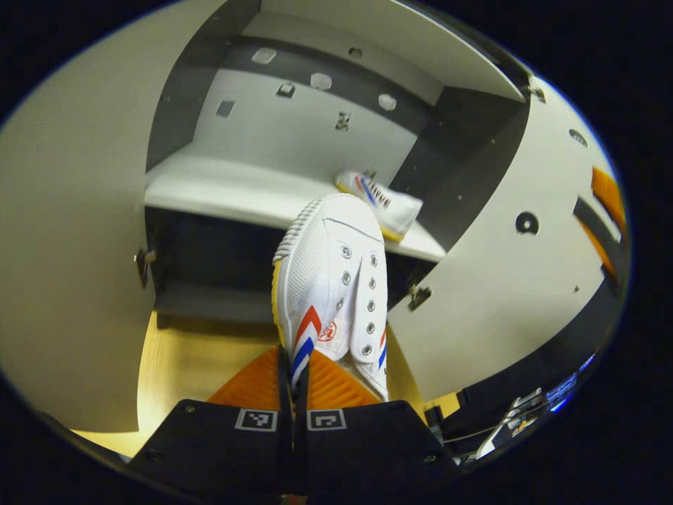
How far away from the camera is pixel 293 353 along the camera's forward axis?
11.6 centimetres

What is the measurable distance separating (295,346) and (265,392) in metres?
0.042

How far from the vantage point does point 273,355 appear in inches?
4.58

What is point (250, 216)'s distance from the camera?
0.904 ft

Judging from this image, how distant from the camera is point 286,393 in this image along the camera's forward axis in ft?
0.258

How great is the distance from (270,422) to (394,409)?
46mm

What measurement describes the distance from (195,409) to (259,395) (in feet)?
0.103

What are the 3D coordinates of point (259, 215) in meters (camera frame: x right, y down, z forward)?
(-0.101, -0.056, 0.280)

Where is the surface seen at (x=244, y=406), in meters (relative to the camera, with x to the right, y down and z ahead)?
(-0.033, 0.071, 0.064)

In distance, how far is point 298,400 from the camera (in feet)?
0.250

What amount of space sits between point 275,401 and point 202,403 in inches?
1.22

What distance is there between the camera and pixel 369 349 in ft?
0.487

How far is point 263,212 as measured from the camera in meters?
0.283

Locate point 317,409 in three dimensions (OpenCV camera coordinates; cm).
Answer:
(-0.4, 7.3, 7.1)

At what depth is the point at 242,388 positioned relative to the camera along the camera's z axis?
7.7cm

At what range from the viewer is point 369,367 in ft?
0.480
